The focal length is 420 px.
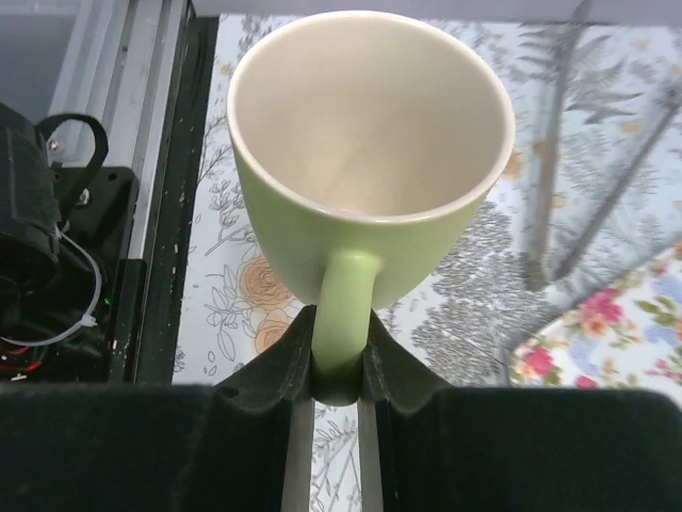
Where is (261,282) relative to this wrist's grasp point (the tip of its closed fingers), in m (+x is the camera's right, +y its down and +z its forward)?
(-0.051, -0.005, 0.127)

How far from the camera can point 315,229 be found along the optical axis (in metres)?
0.107

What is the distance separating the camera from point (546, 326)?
26.8 cm

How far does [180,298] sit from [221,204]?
72 mm

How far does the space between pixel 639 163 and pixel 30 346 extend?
17.66 inches

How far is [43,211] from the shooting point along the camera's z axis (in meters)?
0.174

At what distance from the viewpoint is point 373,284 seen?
4.56 inches

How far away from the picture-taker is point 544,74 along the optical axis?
367 mm

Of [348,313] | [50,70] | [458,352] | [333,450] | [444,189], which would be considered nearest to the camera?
[348,313]

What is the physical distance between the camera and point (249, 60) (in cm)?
12.2

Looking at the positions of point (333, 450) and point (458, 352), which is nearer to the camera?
point (333, 450)

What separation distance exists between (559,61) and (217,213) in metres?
0.330

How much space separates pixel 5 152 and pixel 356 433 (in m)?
0.217

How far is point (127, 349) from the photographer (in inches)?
10.11

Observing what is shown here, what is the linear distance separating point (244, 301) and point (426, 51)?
7.37 inches

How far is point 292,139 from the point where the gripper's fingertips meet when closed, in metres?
0.068

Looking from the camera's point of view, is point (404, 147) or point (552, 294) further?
point (552, 294)

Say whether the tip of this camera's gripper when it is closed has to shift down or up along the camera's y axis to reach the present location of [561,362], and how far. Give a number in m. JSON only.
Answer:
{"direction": "down", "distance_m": 0.045}

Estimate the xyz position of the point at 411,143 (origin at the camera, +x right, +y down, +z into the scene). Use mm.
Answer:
(27, -45, 160)

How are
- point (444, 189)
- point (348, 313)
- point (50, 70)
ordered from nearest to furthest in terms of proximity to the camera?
point (348, 313) → point (444, 189) → point (50, 70)

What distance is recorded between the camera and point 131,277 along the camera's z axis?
0.899 ft

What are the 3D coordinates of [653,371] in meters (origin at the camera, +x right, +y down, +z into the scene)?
(0.198, 0.070, 0.262)

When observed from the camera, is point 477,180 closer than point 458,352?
Yes

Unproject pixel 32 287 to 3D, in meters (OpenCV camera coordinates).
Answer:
(-0.135, 0.012, 0.180)

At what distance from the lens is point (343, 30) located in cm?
13.7

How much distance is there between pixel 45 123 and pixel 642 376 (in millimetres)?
393

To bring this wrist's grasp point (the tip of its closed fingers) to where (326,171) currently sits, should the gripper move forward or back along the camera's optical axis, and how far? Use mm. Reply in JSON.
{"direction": "forward", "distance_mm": 27}
